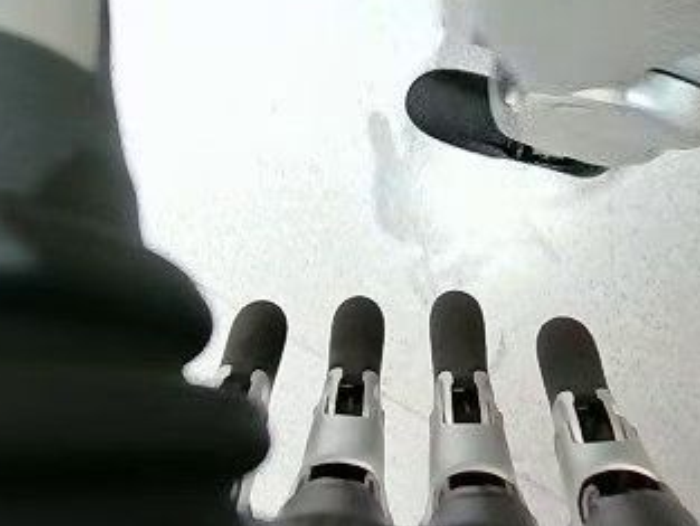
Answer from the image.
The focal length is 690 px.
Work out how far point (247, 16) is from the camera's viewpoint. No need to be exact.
63 centimeters
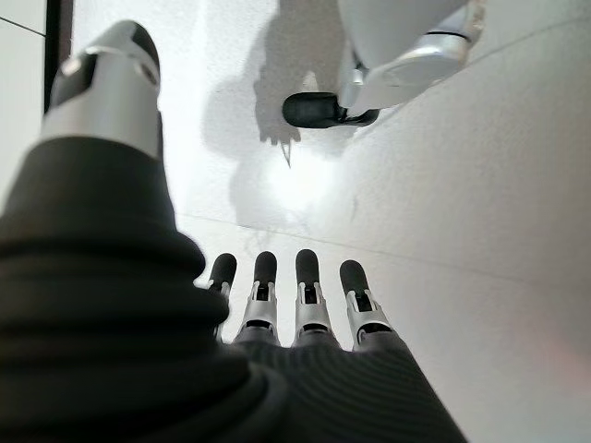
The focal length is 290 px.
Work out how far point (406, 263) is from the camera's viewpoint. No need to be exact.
66 centimeters
